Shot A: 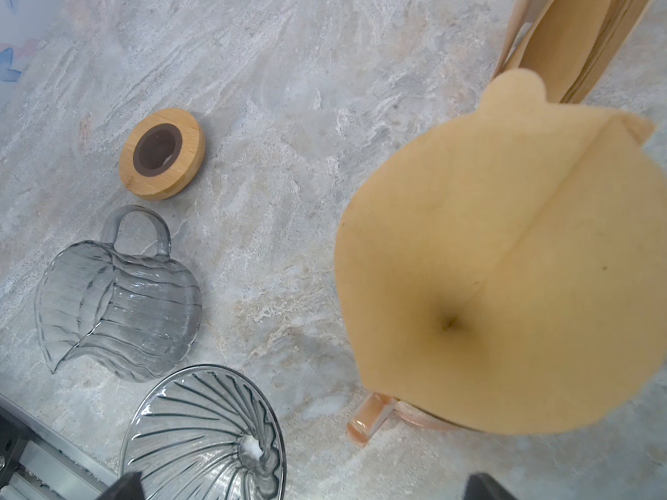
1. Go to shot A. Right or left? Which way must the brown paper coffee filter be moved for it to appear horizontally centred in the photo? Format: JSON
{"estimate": "left"}
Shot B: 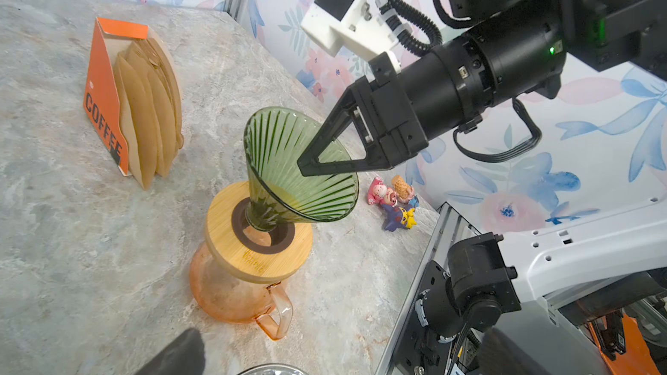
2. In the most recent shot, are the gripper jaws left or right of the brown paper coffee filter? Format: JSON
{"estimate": "right"}
